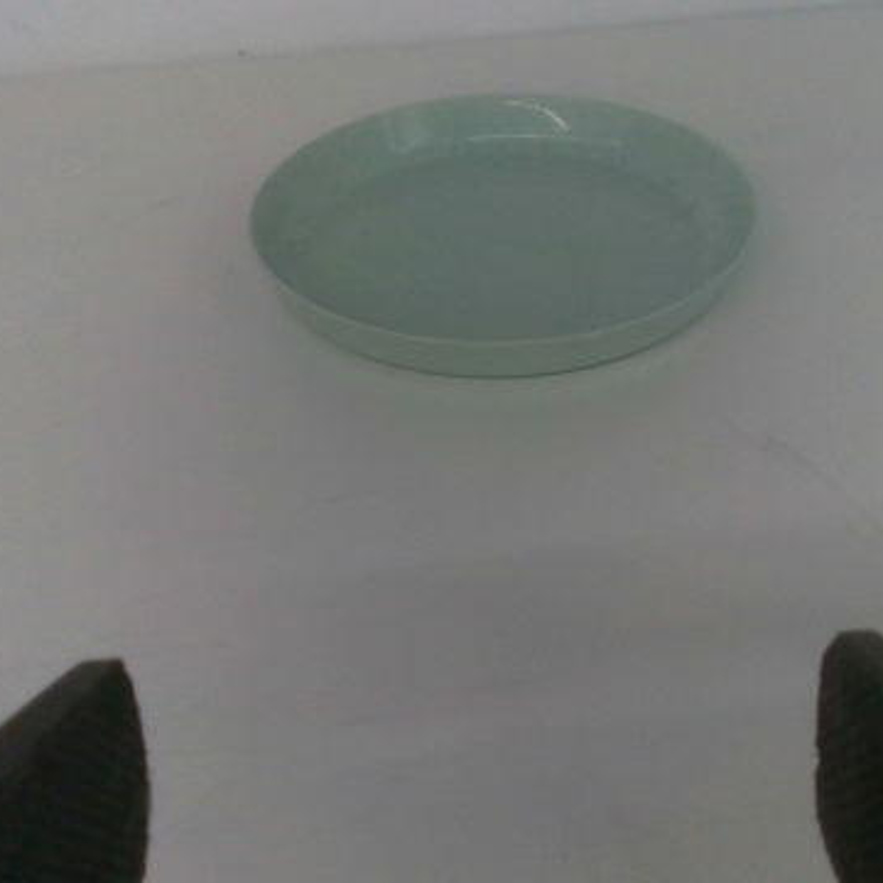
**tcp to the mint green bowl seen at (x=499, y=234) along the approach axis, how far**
approximately 33.1 cm

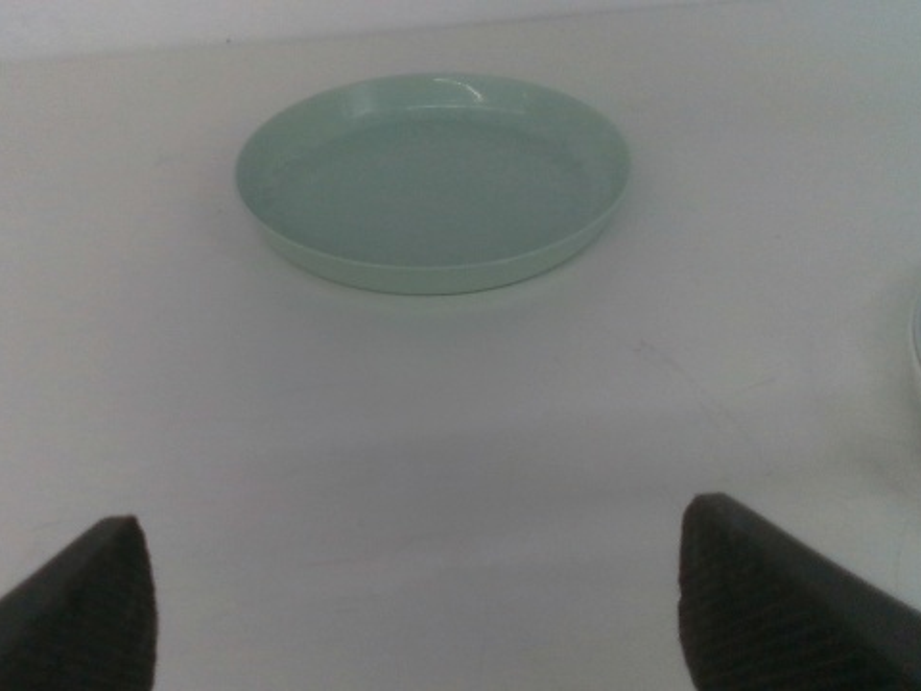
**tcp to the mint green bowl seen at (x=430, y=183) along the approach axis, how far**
approximately 33.3 cm

